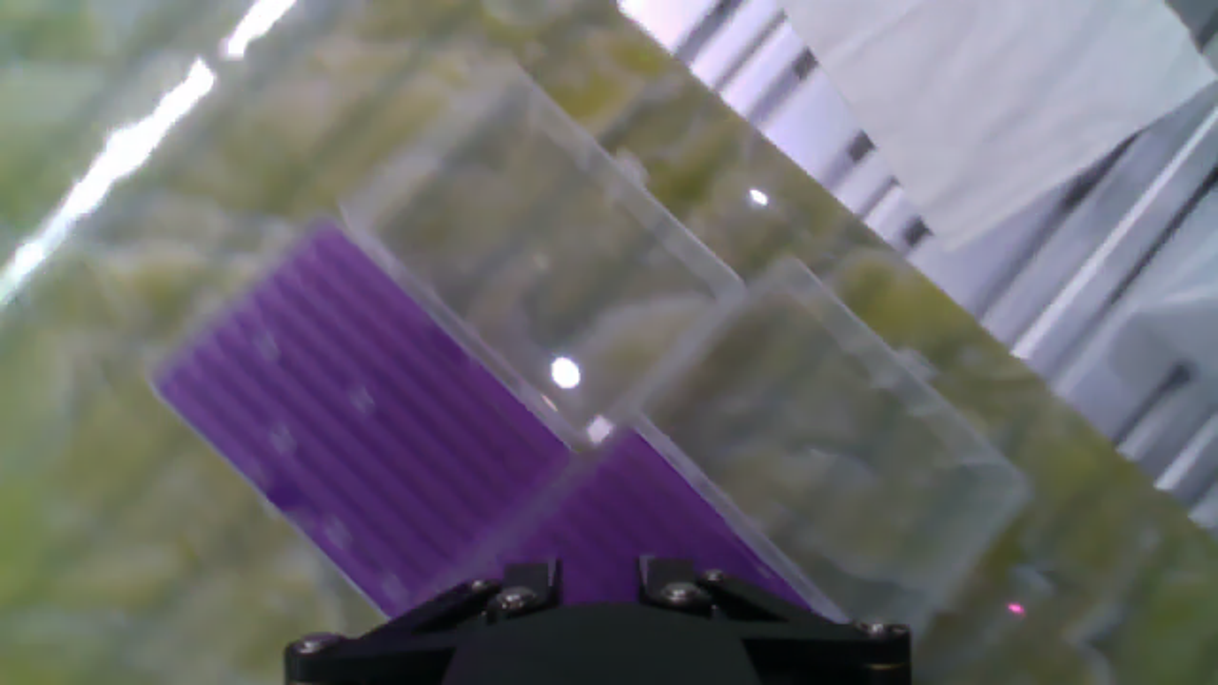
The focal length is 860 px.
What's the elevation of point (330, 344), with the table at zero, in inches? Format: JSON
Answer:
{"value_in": 1.7}
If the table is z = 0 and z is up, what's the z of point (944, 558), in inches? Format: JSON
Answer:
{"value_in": 0.0}
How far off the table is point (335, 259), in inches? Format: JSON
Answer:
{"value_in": 1.7}
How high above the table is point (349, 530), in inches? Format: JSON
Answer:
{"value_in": 1.7}
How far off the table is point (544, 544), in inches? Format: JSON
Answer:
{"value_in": 1.8}
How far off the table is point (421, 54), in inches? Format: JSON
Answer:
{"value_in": 0.0}
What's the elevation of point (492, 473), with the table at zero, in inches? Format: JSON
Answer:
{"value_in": 1.7}
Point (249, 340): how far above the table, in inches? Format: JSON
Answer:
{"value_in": 1.7}
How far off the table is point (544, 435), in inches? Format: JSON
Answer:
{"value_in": 1.7}
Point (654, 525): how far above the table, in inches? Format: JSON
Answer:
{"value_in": 1.7}
